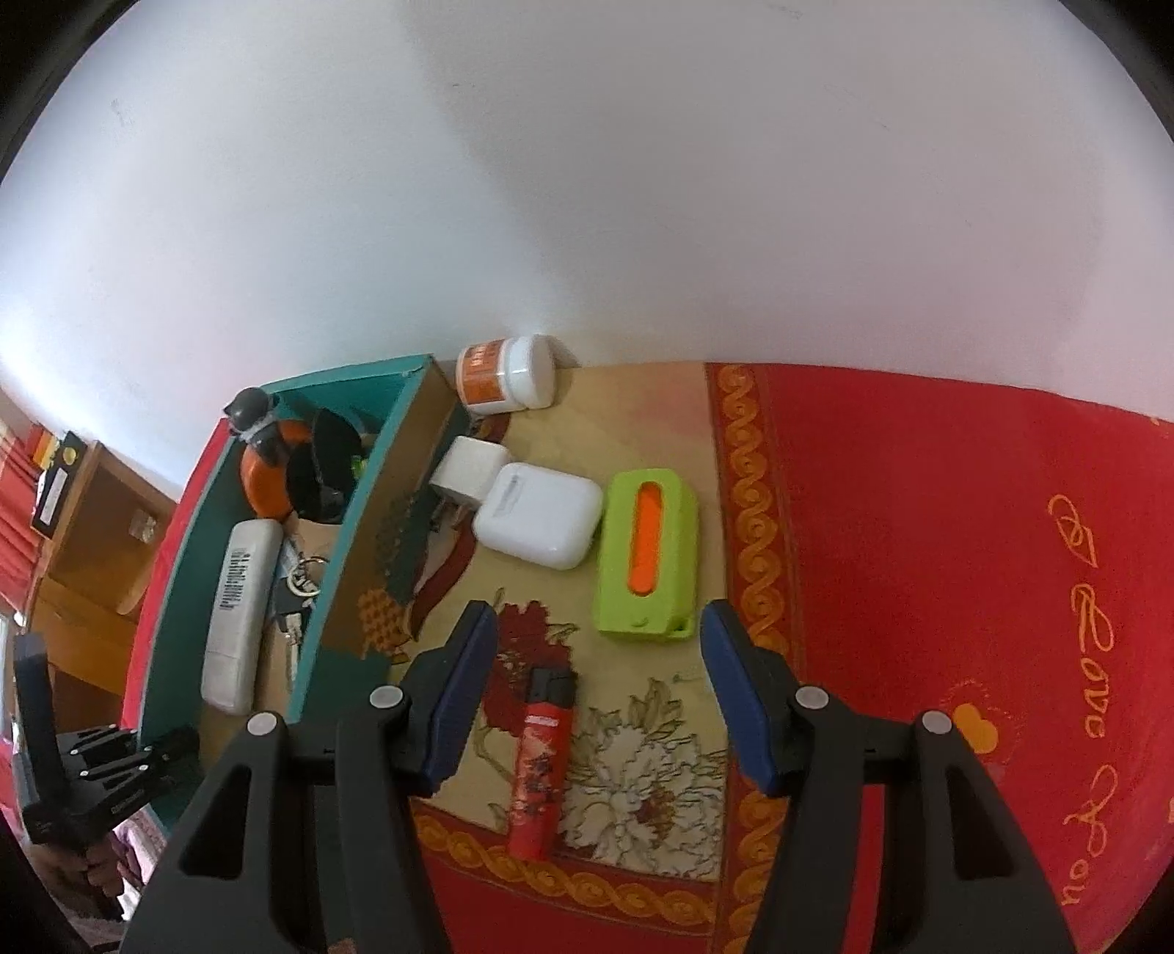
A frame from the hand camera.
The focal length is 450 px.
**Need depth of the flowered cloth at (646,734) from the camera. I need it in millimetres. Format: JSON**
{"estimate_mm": 156}

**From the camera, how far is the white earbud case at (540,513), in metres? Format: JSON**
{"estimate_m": 0.193}

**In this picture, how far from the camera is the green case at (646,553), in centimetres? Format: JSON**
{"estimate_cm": 17.5}

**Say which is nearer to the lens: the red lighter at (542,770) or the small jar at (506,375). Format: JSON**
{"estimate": "red lighter"}

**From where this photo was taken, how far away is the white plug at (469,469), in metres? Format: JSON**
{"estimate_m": 0.215}

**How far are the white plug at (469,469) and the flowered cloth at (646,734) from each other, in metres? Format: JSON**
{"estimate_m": 0.146}

